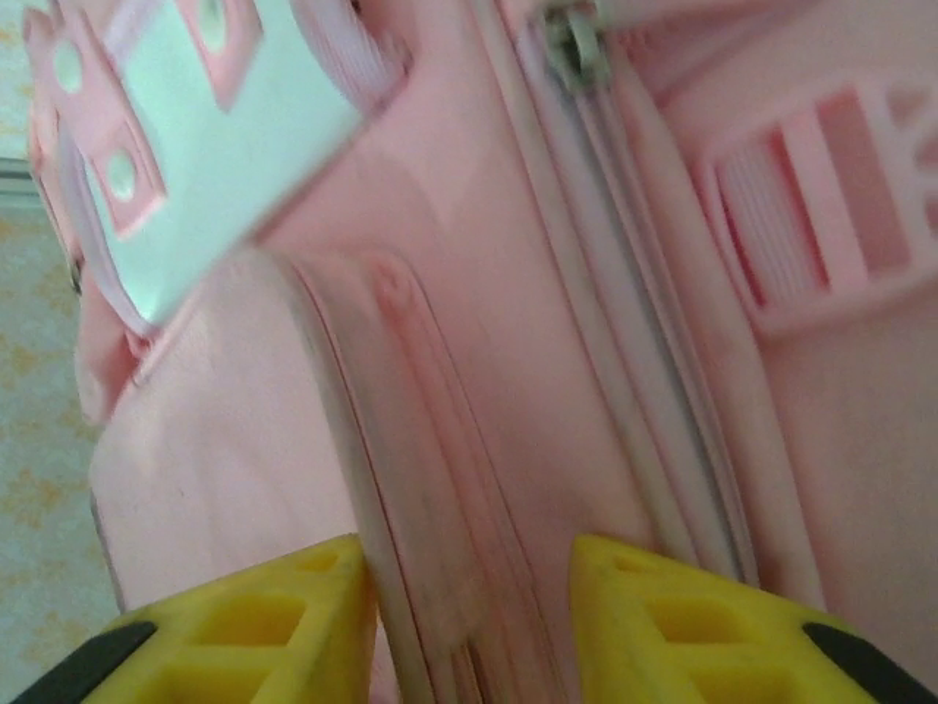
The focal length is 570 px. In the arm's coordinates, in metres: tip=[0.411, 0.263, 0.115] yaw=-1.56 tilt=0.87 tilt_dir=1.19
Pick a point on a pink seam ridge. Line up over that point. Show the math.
Pink seam ridge: pixel (440, 484)
Where the gripper would land: (477, 562)
Gap right in the image ≈ -0.009 m
Gap up in the image ≈ 0.011 m
Image right, in the arm's axes = (cos(yaw), sin(yaw)) = (cos(-1.56), sin(-1.56)) = (0.011, -1.000)
Image up, in the arm's axes = (-sin(yaw), cos(yaw)) = (1.000, 0.011)
Move = gap right · image right + gap up · image up = -0.009 · (0.011, -1.000) + 0.011 · (1.000, 0.011) = (0.011, 0.009) m
Target = tip + move = (0.411, 0.263) + (0.011, 0.009) = (0.422, 0.272) m
Length of the move = √(0.011² + 0.009²) = 0.014 m
Already lined up (within 0.02 m)? 0.014 < 0.02, so yes
